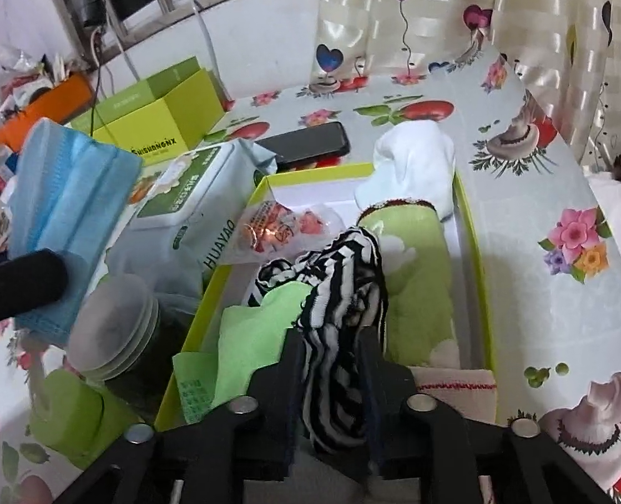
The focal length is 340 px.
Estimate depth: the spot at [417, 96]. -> Depth: 16.1 inches.
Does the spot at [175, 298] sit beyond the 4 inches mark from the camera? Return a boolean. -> True
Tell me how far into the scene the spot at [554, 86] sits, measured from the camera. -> About 15.0 inches from the camera.
